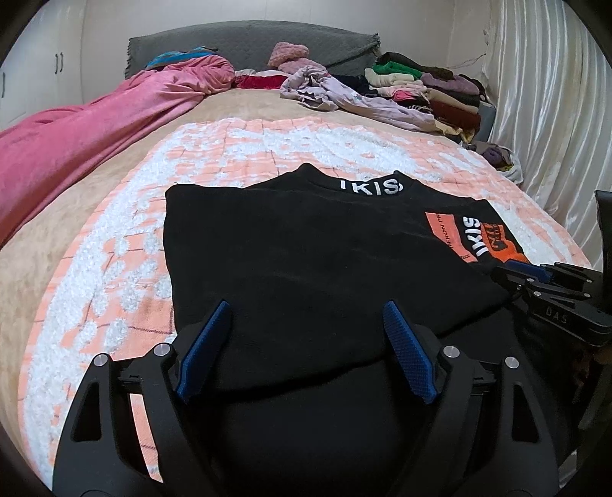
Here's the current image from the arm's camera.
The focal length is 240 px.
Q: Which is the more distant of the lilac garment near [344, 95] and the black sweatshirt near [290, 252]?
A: Probably the lilac garment.
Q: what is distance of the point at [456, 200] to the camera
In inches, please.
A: 11.0 inches.
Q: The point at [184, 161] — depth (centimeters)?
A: It's 31.5 centimeters away.
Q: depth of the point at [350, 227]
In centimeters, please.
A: Its depth is about 18.2 centimeters.
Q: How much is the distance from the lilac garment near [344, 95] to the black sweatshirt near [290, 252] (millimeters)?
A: Around 866 millimeters, point to point.
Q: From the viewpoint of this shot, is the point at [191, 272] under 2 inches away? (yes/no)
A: no
